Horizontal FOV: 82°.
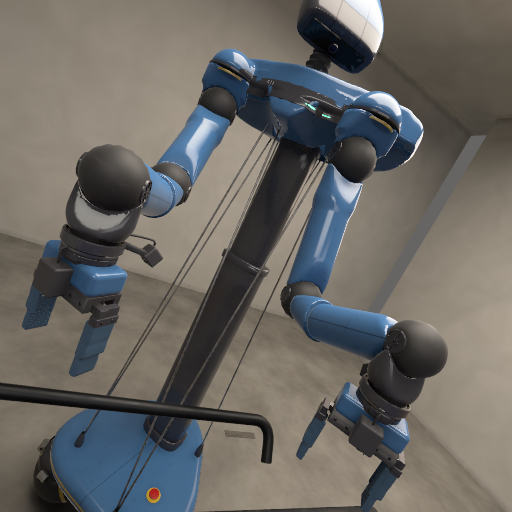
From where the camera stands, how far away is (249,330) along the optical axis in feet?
10.080

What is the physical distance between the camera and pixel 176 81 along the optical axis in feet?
8.674

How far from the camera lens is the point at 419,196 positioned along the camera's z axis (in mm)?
3925

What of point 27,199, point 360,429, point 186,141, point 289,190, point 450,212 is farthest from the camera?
point 450,212

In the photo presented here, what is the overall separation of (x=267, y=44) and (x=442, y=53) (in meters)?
1.630

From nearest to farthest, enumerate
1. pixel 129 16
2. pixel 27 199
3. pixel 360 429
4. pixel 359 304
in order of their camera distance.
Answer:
pixel 360 429 → pixel 129 16 → pixel 27 199 → pixel 359 304

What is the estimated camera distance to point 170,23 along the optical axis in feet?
8.165

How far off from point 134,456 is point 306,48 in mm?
3455

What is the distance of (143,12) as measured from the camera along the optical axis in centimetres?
241.0

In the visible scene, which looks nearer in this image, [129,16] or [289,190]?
[289,190]

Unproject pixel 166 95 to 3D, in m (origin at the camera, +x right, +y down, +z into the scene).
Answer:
(-0.817, -1.466, 2.657)

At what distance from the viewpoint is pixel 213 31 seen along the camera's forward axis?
260.0 centimetres

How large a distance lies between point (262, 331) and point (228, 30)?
2.940 metres

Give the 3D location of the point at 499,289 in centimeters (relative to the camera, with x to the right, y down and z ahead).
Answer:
(225.3, 31.0, 269.3)

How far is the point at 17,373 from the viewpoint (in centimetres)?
145.3

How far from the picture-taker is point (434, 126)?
3624 millimetres

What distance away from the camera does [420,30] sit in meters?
2.568

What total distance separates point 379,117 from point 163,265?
113.10 inches

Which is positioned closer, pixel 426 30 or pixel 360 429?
pixel 360 429

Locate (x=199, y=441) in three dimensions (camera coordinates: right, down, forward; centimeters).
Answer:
(-24.1, 79.1, 124.0)

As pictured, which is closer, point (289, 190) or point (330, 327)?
point (330, 327)

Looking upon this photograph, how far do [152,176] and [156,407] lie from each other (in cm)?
42.7

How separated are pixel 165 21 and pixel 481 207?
11.599 ft
